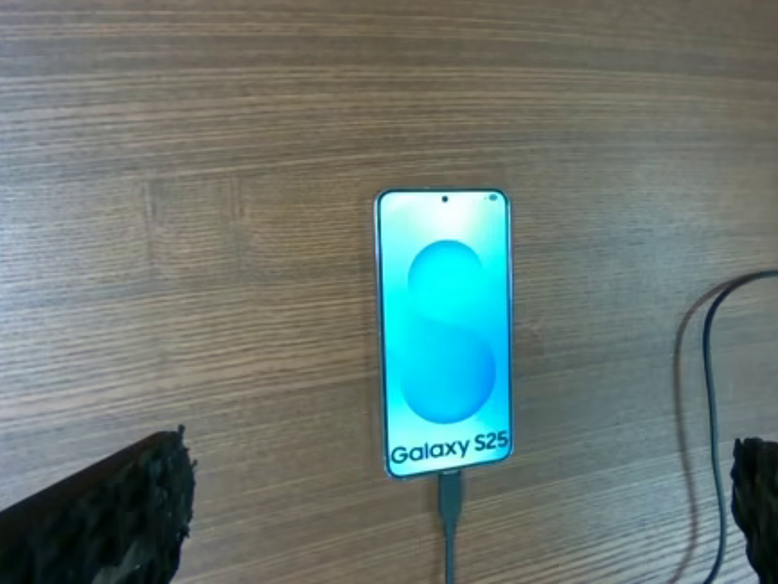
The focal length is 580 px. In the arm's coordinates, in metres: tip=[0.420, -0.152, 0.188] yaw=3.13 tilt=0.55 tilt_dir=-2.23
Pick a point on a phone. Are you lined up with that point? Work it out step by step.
Phone: at (442, 227)
Where the gripper would land: (327, 319)
Offset right in the image ≈ 0.055 m
Offset up in the image ≈ 0.046 m
Image right, in the arm's axes = (cos(yaw), sin(yaw)) = (cos(3.13), sin(3.13)) = (-1.000, 0.012)
Image up, in the arm's axes = (-sin(yaw), cos(yaw)) = (-0.012, -1.000)
Move = offset right × image right + offset up × image up = 0.055 × (-1.000, 0.012) + 0.046 × (-0.012, -1.000) = (-0.056, -0.045) m
Goal = tip + move = (0.420, -0.152) + (-0.056, -0.045) = (0.364, -0.197) m
Length of the move = √((-0.056)² + (-0.045)²) = 0.072 m
Lined up (within 0.02 m)? 0.072 ≥ 0.02, so no
